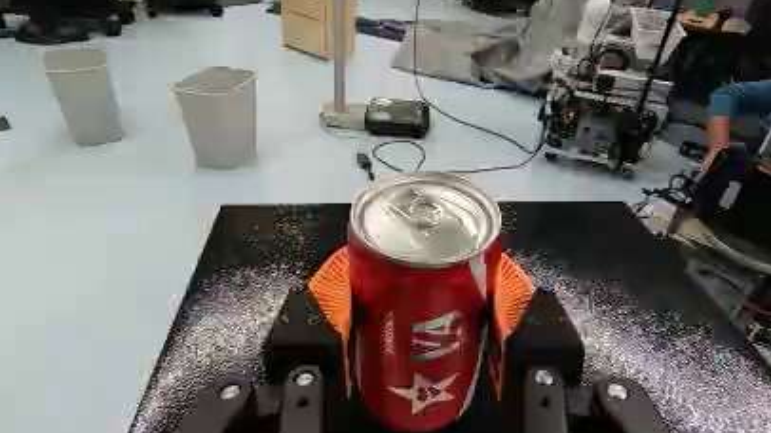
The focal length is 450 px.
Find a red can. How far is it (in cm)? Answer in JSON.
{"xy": [424, 244], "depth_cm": 18.0}
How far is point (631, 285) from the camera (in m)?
0.428
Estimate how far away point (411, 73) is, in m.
3.407
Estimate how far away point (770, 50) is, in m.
2.138
